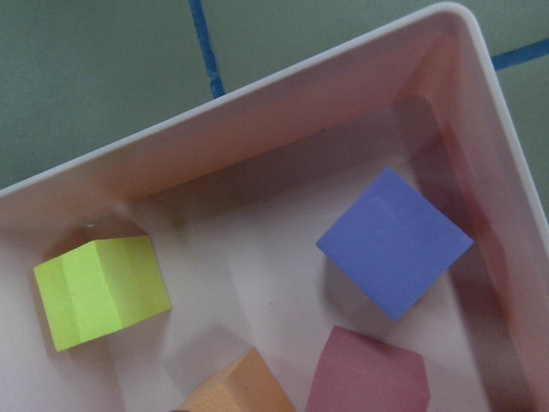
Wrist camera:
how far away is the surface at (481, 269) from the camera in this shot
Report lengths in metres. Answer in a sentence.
The surface at (481, 269) appears at a camera distance of 0.261 m.
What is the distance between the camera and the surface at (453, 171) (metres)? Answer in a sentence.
The camera sees the surface at (453, 171) at a depth of 0.266 m.
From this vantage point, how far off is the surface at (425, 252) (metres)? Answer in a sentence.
The distance from the camera to the surface at (425, 252) is 0.214 m.
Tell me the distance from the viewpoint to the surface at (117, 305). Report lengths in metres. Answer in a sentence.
From the lens, the surface at (117, 305) is about 0.272 m away.
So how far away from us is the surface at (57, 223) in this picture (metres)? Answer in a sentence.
The surface at (57, 223) sits 0.324 m from the camera.
